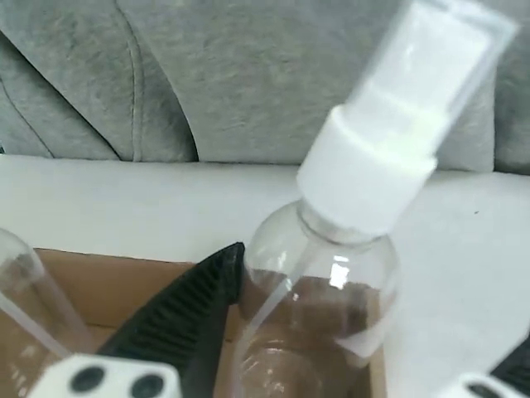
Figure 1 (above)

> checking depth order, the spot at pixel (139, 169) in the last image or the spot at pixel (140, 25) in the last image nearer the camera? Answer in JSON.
{"result": "spot at pixel (140, 25) in the last image"}
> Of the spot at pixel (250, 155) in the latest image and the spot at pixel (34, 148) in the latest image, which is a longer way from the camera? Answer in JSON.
{"result": "spot at pixel (34, 148) in the latest image"}
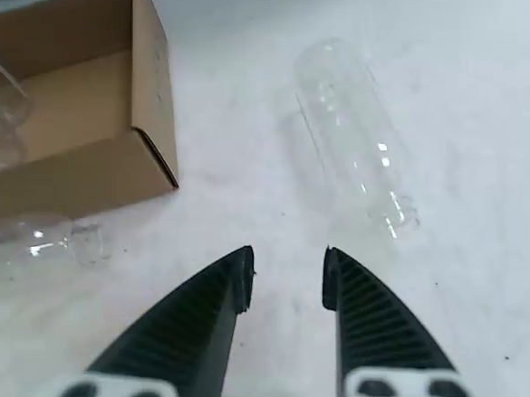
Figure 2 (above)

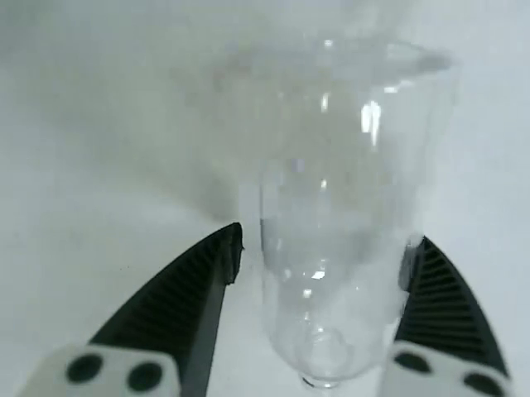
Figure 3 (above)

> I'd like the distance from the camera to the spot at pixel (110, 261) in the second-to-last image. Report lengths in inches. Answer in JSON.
{"result_in": 8.5}
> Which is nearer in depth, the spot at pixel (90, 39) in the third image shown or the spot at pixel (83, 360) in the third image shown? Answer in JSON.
{"result": "spot at pixel (83, 360) in the third image shown"}
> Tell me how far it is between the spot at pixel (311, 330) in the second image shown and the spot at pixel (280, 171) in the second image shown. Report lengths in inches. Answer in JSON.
{"result_in": 3.5}
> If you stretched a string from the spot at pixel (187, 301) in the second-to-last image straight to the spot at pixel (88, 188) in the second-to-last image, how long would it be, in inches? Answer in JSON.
{"result_in": 5.2}
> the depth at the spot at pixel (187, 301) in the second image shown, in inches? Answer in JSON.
{"result_in": 4.2}
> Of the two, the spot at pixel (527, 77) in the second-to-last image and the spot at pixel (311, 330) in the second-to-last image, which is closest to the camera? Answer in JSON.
{"result": "spot at pixel (311, 330) in the second-to-last image"}
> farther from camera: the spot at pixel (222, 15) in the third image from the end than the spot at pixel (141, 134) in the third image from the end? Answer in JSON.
{"result": false}
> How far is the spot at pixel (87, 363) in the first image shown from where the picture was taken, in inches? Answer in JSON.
{"result_in": 2.9}
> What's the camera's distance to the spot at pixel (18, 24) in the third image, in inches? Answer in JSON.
{"result_in": 4.6}
